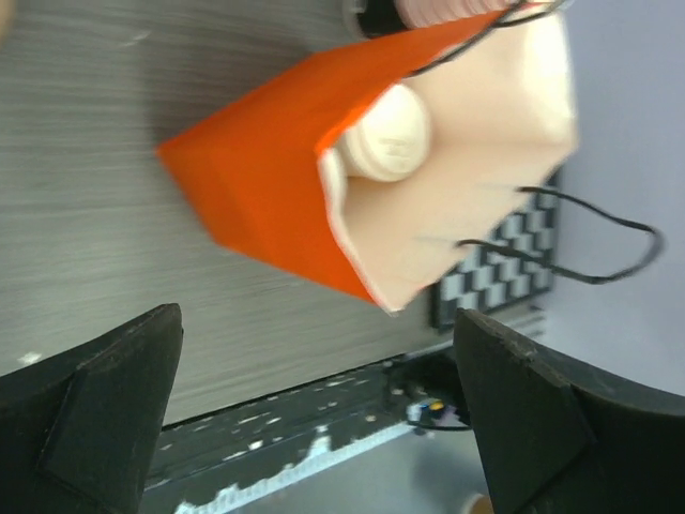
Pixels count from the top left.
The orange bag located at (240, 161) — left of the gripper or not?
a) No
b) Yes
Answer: b)
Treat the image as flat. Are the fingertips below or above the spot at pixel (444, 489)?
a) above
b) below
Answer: a)
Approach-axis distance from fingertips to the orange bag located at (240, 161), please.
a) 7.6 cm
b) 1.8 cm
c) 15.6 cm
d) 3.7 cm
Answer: c)
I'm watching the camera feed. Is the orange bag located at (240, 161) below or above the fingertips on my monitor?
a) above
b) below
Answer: a)
